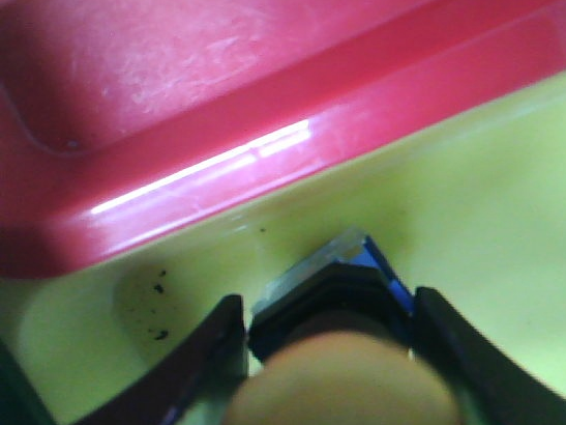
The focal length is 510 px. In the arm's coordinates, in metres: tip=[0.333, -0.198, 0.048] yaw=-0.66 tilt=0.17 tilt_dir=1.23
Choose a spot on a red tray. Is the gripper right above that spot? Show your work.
Red tray: at (178, 85)
Where the gripper would land: (341, 332)
Offset right in the image ≈ -0.043 m
Offset up in the image ≈ 0.057 m
Image right, in the arm's axes = (cos(yaw), sin(yaw)) = (cos(-0.66), sin(-0.66)) = (0.790, -0.613)
Image up, in the arm's axes = (-sin(yaw), cos(yaw)) = (0.613, 0.790)
Move = offset right × image right + offset up × image up = -0.043 × (0.790, -0.613) + 0.057 × (0.613, 0.790) = (0.001, 0.071) m
New position = tip + move = (0.333, -0.198) + (0.001, 0.071) = (0.334, -0.127) m
Length of the move = √(0.001² + 0.071²) = 0.071 m
Lined up (within 0.02 m)? 0.071 ≥ 0.02, so no
